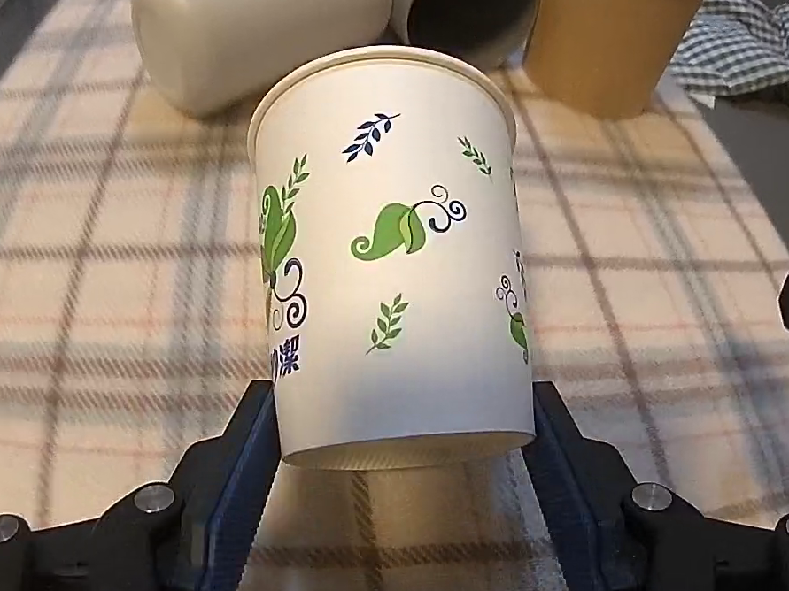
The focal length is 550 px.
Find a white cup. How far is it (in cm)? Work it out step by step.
Location: (383, 150)
Edge pixels: (261, 265), (521, 248)
Apparent size = √((521 - 261)² + (265 - 248)²) = 261 px
True size ≈ 5.5 cm
Depth = focal length · true size / apparent size = 550 · 5.5 / 261 = 11.6 cm
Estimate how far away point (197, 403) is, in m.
0.15
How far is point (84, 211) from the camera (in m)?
0.18
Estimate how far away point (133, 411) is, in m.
0.14
